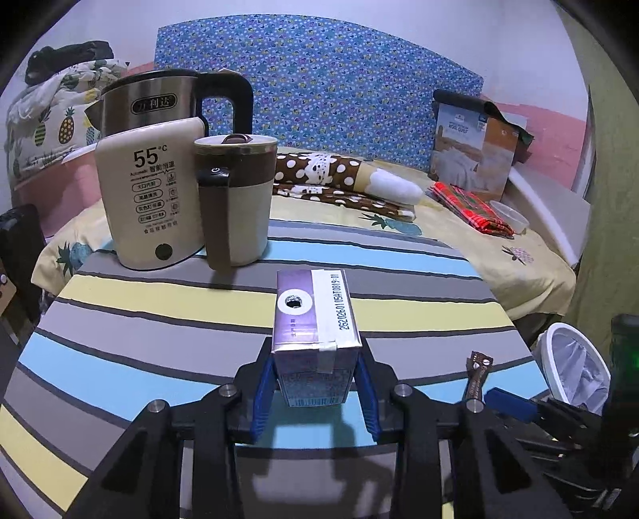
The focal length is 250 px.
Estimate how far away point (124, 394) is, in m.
0.125
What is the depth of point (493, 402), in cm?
15.4
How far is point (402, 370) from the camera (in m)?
0.186
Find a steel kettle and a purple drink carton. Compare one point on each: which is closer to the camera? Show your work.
Steel kettle: at (171, 94), depth: about 15.6 cm
Purple drink carton: at (316, 335), depth: about 9.7 cm
Comparison: 9.7 < 15.6
Answer: purple drink carton
